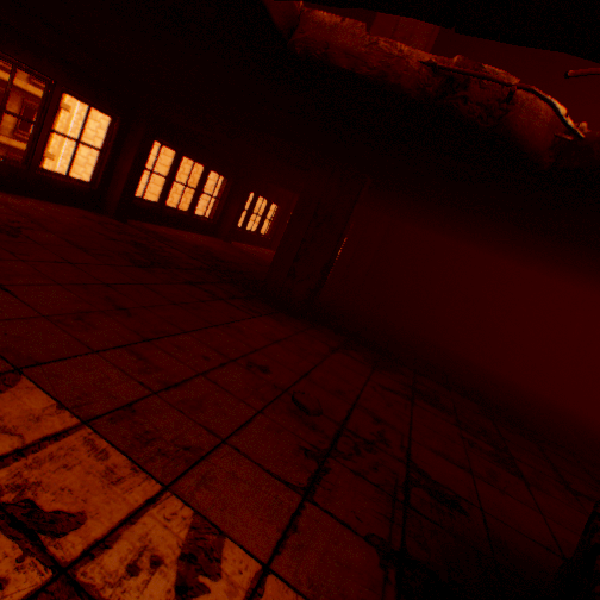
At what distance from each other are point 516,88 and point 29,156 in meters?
7.11

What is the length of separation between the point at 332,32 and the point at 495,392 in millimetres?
6952

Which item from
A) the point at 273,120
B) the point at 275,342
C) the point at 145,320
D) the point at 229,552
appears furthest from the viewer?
the point at 273,120

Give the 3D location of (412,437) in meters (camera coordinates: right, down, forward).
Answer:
(1.02, 1.25, 3.69)

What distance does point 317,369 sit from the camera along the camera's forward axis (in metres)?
4.32

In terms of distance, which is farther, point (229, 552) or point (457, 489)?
point (457, 489)

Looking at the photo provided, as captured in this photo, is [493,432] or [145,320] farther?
[493,432]

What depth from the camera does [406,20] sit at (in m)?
5.86

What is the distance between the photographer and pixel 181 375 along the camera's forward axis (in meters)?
2.83

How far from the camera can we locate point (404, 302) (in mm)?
10957

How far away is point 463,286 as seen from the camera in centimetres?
1050

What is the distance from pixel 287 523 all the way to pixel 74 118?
65.8 meters

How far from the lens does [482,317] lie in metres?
10.4

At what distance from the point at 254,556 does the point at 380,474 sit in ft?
4.41

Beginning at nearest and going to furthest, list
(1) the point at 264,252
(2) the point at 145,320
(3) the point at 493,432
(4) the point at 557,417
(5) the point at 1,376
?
(5) the point at 1,376 < (2) the point at 145,320 < (3) the point at 493,432 < (4) the point at 557,417 < (1) the point at 264,252

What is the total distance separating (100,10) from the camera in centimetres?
374

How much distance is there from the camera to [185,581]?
144cm

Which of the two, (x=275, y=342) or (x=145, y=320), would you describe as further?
(x=275, y=342)

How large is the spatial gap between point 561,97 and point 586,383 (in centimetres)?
660

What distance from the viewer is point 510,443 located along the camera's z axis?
4.86 metres

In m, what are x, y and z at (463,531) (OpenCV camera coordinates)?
(1.02, 1.46, 2.61)

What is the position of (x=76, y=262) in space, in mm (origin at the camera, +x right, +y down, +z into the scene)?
(-2564, -435, 4156)

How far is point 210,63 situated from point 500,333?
943 cm
